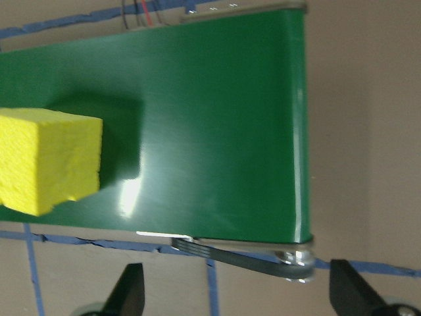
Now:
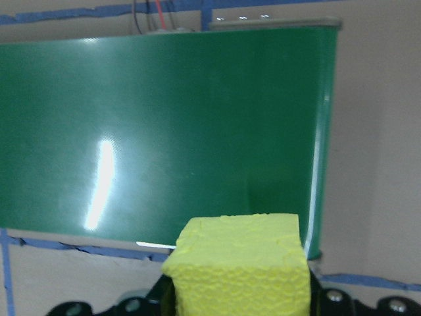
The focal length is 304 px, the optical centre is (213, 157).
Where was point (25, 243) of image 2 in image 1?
[46, 239]
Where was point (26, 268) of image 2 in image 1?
[49, 262]
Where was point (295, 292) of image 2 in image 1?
moved
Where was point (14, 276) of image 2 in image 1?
[40, 270]
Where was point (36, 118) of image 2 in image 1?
hidden
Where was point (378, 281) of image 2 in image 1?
[383, 267]
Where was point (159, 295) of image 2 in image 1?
on the gripper
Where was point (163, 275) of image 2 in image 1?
on the gripper
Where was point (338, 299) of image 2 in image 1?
on the gripper
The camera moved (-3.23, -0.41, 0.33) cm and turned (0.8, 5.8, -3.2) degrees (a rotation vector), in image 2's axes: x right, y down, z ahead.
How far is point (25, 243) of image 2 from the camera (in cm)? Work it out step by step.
Same point in image 1: (46, 239)
Lens distortion: small
Without the rotation = (46, 239) rotated by (-0.8, -5.8, 3.2) degrees = (-2, 238)
Parallax in x = -2 - 25 = -27 px
Pixels from centre = -2 - 213 = -215 px
Depth = (focal length * move right - pixels from centre * move ahead) / parallax = (304 * (-3.23) - (-215) * 0.33) / (-27) = (-981.92 - (-70.95)) / (-27) = -910.97 / (-27) = 33.7 cm
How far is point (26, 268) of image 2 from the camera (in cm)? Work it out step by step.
Same point in image 1: (49, 262)
Lens distortion: small
Without the rotation = (49, 262) rotated by (-0.8, -5.8, 3.2) degrees = (0, 263)
Parallax in x = 0 - 26 = -26 px
Pixels from centre = 0 - 213 = -213 px
Depth = (focal length * move right - pixels from centre * move ahead) / parallax = (304 * (-3.23) - (-213) * 0.33) / (-26) = (-981.92 - (-70.29)) / (-26) = -911.63 / (-26) = 35.1 cm
